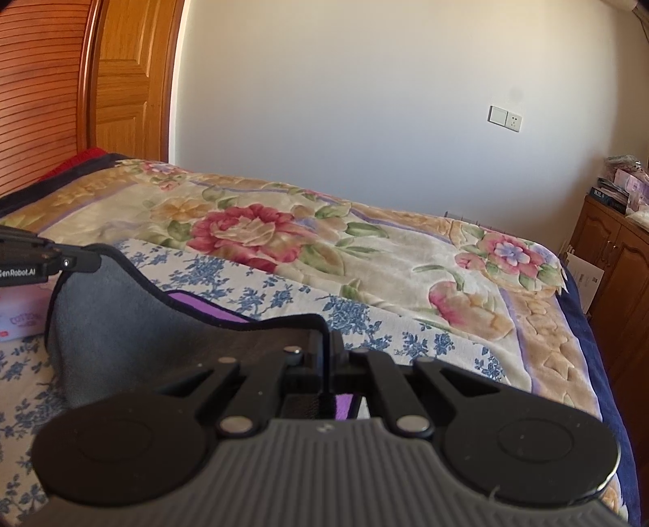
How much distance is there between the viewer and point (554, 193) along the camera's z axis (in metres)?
1.211

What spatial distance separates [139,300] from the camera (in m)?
0.191

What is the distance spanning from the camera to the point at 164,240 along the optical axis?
51.1cm

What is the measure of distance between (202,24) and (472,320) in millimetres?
2079

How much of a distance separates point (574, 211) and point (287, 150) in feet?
5.395

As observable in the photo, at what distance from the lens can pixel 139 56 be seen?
1154 mm

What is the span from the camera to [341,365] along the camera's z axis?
0.319 feet

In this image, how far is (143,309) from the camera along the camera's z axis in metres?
0.190

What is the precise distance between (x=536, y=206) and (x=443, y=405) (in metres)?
1.660

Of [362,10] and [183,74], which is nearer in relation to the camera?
[362,10]

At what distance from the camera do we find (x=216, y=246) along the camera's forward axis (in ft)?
1.809

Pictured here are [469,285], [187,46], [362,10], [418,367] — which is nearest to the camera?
[418,367]

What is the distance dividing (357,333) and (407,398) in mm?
314

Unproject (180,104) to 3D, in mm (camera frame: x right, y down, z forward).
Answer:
(-958, -1060, 1602)

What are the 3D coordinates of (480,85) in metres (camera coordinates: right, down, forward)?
(0.743, -0.873, 1.119)

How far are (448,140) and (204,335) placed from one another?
1465mm

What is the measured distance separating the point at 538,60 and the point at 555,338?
141.5cm

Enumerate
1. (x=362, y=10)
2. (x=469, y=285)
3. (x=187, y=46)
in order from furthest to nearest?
(x=187, y=46), (x=362, y=10), (x=469, y=285)

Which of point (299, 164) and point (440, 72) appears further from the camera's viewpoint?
point (299, 164)

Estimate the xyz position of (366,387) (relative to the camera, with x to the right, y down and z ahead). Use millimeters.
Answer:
(12, 38, 87)

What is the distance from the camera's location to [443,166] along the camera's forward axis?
136.4cm

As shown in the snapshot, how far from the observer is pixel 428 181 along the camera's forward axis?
56.06 inches
